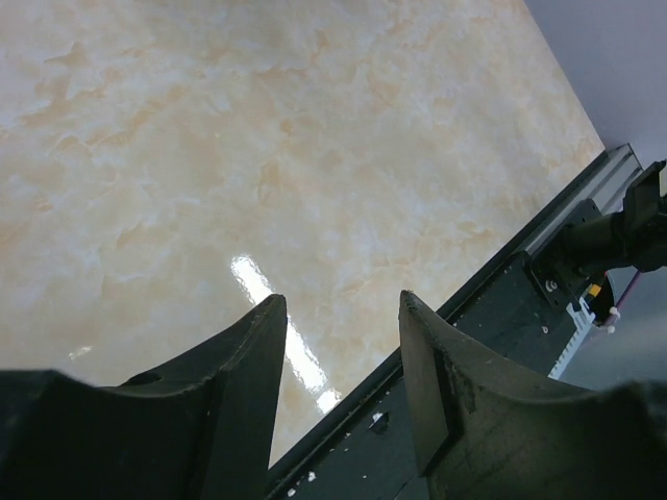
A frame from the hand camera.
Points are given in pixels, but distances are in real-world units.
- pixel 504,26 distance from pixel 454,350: 63.1 centimeters
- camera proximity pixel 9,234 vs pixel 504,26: Pixel 9,234
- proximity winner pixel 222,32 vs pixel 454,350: Pixel 454,350
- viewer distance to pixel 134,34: 29.7 centimeters
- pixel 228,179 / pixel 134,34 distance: 12.6 centimeters
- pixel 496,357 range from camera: 8.8 centimeters
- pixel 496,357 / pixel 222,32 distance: 34.7 centimeters
